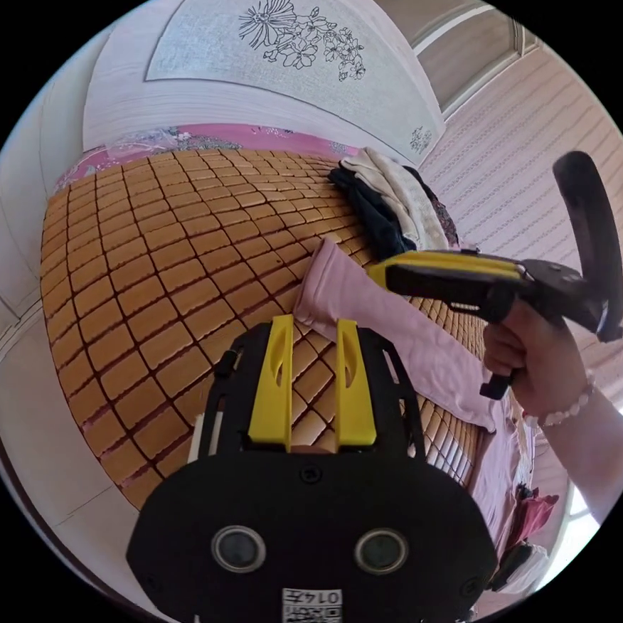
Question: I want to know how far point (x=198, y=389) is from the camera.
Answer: about 10.8 cm

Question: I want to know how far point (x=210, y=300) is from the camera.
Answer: about 13.9 cm

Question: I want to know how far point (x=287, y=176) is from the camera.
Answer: about 27.7 cm

